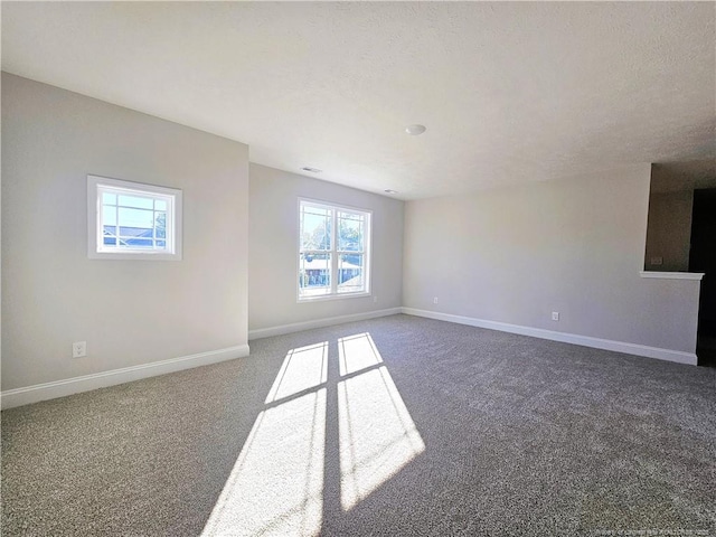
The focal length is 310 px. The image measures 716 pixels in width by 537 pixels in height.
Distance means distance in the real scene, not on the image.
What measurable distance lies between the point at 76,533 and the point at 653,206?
7.98 m

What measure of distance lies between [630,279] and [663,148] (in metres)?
1.66

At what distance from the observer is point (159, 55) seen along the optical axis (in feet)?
6.65

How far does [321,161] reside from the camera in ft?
13.6

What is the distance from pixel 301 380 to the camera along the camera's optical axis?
2.93m

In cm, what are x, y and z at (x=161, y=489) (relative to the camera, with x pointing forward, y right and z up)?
(154, -99, -111)

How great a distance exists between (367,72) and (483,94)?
3.07ft

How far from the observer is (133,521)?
1.34 metres

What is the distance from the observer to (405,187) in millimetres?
5438

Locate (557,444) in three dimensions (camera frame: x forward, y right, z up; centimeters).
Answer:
(200, 131, -115)

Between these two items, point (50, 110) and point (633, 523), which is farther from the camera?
point (50, 110)

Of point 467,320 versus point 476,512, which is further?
point 467,320

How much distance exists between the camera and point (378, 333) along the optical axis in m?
4.80

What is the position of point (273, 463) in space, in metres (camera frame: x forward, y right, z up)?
(1.75, -0.48, -1.12)

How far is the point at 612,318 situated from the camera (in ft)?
13.9

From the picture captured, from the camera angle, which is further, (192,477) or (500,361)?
(500,361)

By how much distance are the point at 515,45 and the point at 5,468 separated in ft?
12.2

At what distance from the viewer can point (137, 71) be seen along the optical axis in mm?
2213

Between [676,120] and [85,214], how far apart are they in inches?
205

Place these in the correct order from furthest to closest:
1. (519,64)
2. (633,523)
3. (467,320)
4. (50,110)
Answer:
(467,320), (50,110), (519,64), (633,523)

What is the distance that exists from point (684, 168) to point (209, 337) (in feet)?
21.0

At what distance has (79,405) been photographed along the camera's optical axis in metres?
2.38

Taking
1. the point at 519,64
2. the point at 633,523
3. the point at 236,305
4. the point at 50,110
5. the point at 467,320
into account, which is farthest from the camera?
the point at 467,320
